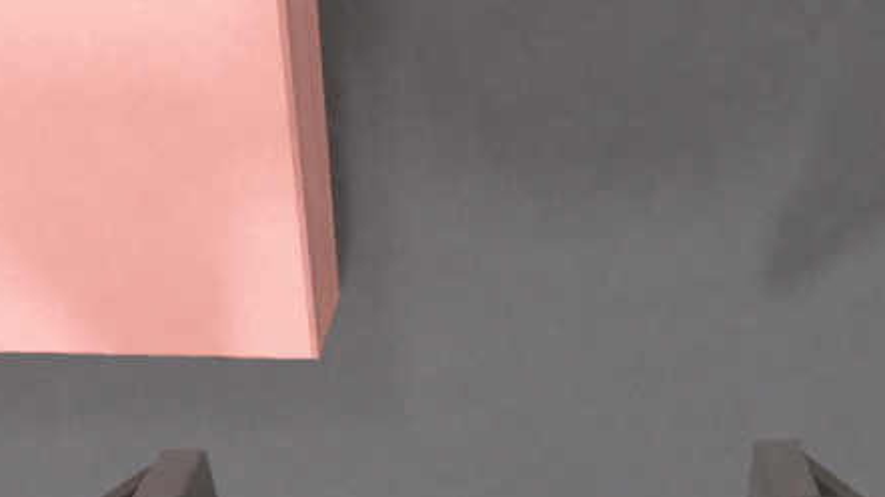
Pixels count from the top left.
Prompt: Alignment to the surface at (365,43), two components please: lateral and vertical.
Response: 0.015 meters to the left / 0.053 meters up.

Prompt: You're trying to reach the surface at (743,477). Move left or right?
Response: Right.

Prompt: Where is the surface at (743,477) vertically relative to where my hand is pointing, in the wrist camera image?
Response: 0.026 meters down.

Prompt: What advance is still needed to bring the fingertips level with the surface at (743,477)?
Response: 0.032 meters.

